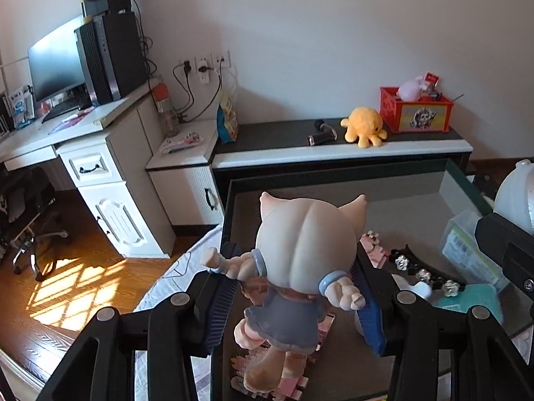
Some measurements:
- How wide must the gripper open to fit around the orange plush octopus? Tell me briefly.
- I'd say 17.4 centimetres.
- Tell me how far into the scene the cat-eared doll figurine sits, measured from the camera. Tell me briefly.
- It's 8.5 centimetres away.
